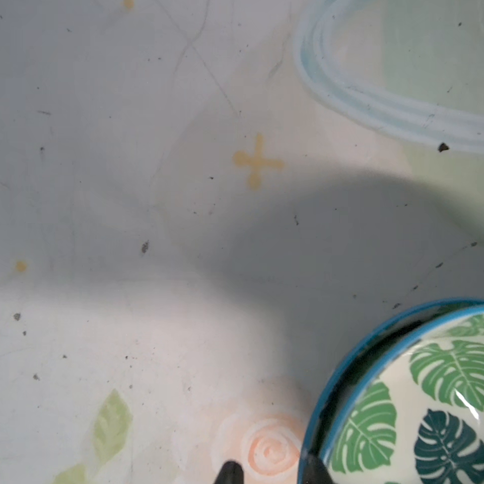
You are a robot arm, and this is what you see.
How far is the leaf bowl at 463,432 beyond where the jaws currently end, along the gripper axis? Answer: 0.048 m.
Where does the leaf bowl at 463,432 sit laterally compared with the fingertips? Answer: Right 0.090 m.
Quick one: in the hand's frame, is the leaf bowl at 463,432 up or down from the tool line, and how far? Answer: Down 0.051 m.
